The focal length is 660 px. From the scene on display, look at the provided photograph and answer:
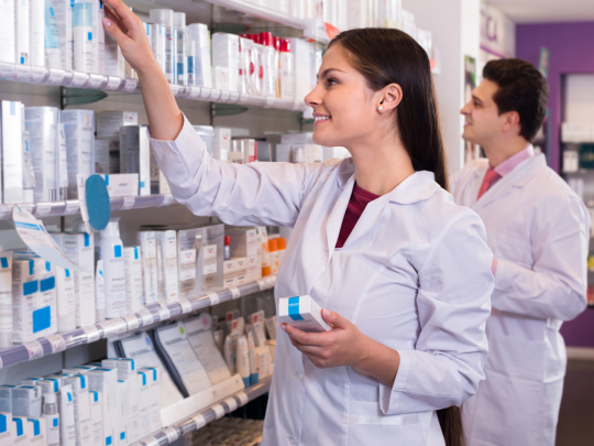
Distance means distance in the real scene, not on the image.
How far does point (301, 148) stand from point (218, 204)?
58.2 inches

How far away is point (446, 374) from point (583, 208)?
5.10 feet

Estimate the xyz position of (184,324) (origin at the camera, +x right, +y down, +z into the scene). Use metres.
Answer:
(-0.49, 0.44, 2.87)

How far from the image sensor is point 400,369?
155 cm

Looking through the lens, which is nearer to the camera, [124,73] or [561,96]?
[124,73]

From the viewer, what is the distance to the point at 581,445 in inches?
193

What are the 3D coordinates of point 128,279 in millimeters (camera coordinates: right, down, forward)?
(-597, 198, 2330)

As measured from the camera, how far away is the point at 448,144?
4918 mm

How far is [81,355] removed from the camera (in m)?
2.75

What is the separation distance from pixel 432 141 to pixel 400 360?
0.60 meters

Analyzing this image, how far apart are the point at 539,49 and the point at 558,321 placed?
5.80 m

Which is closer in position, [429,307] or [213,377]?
[429,307]

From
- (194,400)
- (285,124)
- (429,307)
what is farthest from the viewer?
(285,124)

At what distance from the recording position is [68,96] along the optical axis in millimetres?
2513

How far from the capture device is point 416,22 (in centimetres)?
489

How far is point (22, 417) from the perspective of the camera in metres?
1.97

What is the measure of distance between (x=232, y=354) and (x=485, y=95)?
1.68 m

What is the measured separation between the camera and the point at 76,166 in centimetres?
212

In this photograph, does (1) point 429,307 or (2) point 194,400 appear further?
(2) point 194,400

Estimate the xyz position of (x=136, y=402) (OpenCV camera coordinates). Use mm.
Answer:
(-574, 643, 2362)

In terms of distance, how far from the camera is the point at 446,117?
4.85 metres

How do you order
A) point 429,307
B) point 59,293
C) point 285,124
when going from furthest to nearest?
point 285,124 → point 59,293 → point 429,307

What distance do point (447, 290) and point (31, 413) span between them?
136 cm
